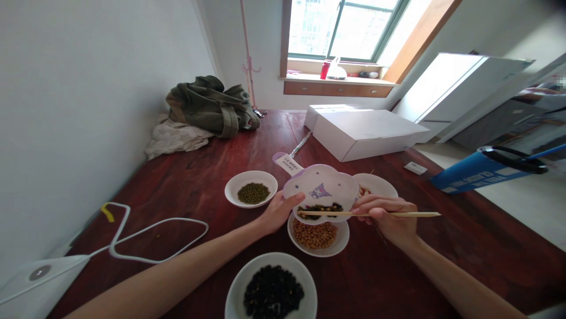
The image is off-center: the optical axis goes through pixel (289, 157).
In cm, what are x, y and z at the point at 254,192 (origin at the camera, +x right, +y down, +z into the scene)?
(-9.1, 12.0, 36.0)

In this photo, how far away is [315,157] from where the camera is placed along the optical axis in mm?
508

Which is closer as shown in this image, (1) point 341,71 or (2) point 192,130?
(2) point 192,130

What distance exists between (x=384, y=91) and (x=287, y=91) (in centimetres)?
139.7

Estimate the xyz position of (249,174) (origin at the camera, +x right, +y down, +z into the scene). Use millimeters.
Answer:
(-103, 58, 359)

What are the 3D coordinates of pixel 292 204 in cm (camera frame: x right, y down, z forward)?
(0.3, 10.8, 24.2)

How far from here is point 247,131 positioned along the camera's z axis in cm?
60.9

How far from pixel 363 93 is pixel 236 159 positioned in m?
2.256

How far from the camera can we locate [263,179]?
14.92 inches

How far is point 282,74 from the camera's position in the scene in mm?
1515

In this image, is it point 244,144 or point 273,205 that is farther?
point 244,144

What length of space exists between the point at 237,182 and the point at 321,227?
0.767 ft

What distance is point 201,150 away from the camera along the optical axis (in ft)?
1.604

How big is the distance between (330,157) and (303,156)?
0.100 m

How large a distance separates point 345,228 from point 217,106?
2.167 feet

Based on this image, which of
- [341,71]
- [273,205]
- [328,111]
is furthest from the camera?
[341,71]

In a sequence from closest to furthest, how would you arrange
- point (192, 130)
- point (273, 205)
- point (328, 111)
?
point (273, 205)
point (192, 130)
point (328, 111)

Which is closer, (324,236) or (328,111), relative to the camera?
(324,236)

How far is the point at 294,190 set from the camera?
29.1cm

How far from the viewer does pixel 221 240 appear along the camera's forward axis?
0.239 metres

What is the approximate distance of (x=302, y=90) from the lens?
170.2 centimetres

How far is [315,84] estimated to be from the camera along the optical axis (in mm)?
1699

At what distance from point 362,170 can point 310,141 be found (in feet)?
0.798
